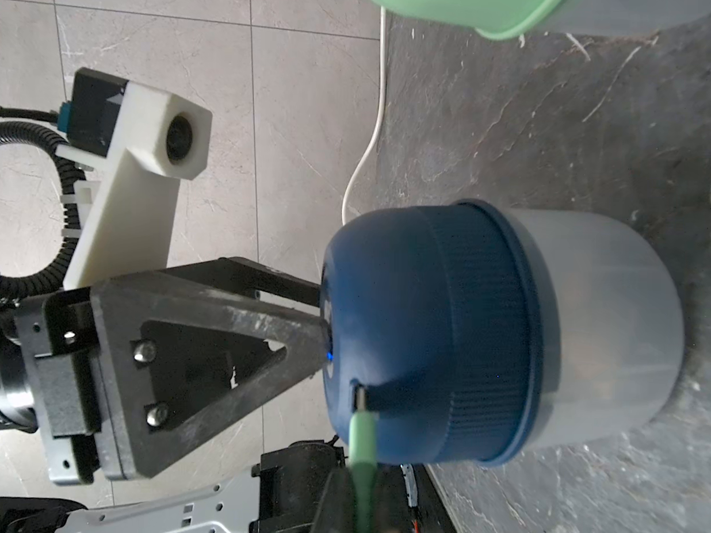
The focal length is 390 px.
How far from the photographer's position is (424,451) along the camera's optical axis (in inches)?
4.50

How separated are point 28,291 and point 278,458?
272 millimetres

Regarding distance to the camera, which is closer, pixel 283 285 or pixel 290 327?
pixel 290 327

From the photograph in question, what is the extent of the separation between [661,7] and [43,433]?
232mm

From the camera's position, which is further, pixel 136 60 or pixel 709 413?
pixel 136 60

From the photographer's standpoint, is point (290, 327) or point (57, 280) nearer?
point (290, 327)

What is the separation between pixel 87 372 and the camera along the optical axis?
13.5 centimetres

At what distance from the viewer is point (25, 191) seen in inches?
22.36

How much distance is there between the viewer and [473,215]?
0.417ft

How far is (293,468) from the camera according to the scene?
359 mm

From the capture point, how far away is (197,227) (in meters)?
0.613

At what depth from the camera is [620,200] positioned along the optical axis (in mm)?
146

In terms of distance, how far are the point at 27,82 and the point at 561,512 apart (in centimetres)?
73.4

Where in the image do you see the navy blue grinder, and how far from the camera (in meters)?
[434,329], 0.106 meters

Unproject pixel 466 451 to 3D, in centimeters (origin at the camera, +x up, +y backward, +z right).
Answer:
(-5.3, -11.7, 3.4)

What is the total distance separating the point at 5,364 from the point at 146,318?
0.085 meters

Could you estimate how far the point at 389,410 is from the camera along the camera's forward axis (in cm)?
10.9

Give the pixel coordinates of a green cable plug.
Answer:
(362,438)

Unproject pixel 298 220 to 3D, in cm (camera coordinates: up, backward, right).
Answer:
(7.0, -63.6, -9.3)
